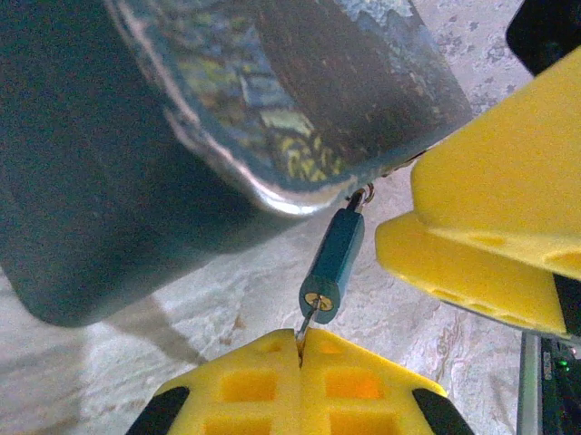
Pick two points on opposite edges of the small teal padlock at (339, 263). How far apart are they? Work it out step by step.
Real size ≈ 1.1 cm
Endpoints: (315, 256), (352, 268)
Size in pixels = √((352 − 315)² + (268 − 256)²) = 39 px
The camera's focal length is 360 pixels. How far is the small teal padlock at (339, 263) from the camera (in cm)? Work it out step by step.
Distance from the camera = focal length × real size / size in pixels = 360 × 1.1 / 39 = 10.2 cm
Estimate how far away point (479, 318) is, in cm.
27.0
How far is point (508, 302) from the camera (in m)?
0.11
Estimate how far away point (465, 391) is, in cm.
20.8
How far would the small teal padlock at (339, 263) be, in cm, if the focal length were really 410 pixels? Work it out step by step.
Distance from the camera = focal length × real size / size in pixels = 410 × 1.1 / 39 = 11.6 cm
